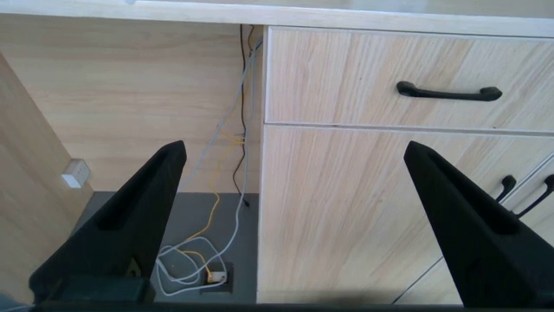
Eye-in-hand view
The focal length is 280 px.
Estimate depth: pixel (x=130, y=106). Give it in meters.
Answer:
about 0.961 meters
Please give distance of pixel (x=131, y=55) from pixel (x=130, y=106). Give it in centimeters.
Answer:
about 18.3 centimeters
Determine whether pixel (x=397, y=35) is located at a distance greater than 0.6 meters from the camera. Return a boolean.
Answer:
false
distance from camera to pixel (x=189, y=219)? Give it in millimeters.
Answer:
about 1197 millimeters
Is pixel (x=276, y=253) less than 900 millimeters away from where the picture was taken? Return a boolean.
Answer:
true
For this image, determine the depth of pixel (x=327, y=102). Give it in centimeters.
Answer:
about 36.9 centimeters
